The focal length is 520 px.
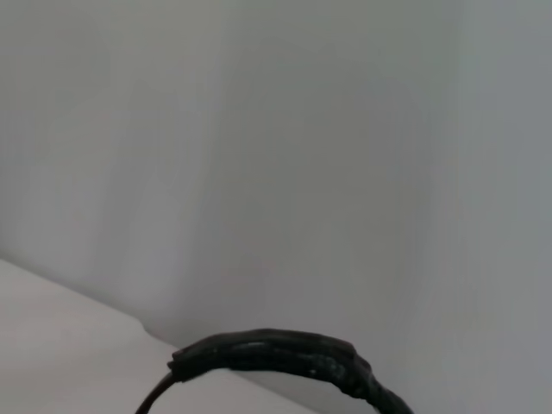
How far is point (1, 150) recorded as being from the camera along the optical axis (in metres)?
0.789

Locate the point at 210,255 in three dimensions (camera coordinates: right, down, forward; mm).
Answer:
(-80, 53, 584)

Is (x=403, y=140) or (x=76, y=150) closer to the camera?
(x=403, y=140)

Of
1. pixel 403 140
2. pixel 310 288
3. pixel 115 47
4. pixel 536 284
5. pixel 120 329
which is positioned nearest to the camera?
pixel 536 284

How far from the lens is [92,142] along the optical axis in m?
0.682

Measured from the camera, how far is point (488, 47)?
426 mm

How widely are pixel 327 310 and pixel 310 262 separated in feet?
0.161

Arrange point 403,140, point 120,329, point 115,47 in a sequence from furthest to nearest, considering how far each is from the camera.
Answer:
point 115,47, point 120,329, point 403,140

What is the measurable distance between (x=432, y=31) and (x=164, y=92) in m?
0.313

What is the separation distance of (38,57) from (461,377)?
26.43 inches

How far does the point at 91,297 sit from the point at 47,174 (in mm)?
187

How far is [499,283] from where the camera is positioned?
1.389 feet

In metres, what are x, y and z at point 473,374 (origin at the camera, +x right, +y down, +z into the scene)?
(0.158, 0.138, 0.436)

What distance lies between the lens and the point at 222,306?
0.575 metres

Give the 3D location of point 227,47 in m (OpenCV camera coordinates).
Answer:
(-0.059, -0.174, 0.566)

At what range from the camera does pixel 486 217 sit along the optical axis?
1.402 feet

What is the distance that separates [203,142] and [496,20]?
315 millimetres

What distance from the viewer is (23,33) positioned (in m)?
0.752

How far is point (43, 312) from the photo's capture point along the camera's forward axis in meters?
0.602

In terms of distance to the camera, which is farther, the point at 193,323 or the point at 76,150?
the point at 76,150

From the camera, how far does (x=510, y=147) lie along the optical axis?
416mm

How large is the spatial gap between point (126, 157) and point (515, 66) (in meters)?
0.447

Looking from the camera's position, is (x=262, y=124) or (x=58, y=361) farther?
(x=262, y=124)
